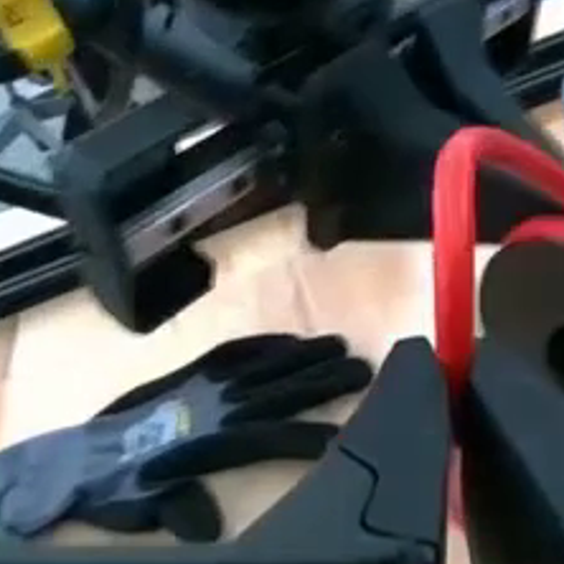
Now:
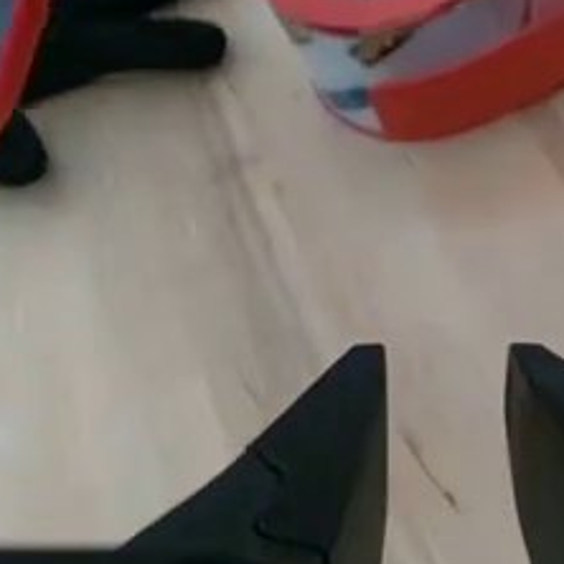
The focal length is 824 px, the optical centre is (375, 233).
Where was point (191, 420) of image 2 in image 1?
out of view
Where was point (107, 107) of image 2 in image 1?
[269, 486]
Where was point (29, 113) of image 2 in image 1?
[206, 485]
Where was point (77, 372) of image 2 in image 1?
out of view
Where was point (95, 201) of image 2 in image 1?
hidden
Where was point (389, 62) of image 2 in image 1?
hidden
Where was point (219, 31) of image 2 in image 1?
hidden
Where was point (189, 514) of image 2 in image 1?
on the gripper
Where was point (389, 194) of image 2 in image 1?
out of view
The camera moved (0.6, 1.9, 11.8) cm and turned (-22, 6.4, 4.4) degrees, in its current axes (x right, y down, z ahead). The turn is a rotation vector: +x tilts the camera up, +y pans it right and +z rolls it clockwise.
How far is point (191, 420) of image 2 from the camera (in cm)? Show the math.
Match in image 1: out of view, so can't triangulate
Depth ≈ 25.6 cm
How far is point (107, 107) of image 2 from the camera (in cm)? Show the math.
Match in image 1: (269, 486)
Lens distortion: small
Corrected for the turn = (269, 486) rotated by (22, -6.4, -4.4) degrees = (187, 174)
Shift in x = 187 - 107 = 80 px
Pixels from centre = 187 - 375 = -188 px
Depth = (focal length × move right - pixels from centre × move ahead) / shift = (824 × 0.6 - (-188) × 11.8) / 80 = (494.4 - (-2218.4)) / 80 = 2712.8 / 80 = 33.9 cm
